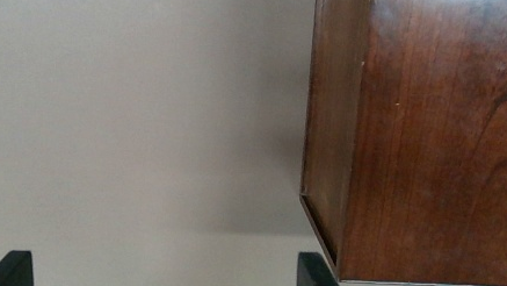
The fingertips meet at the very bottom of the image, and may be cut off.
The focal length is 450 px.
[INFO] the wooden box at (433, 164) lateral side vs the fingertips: right
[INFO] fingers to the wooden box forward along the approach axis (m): 0.271
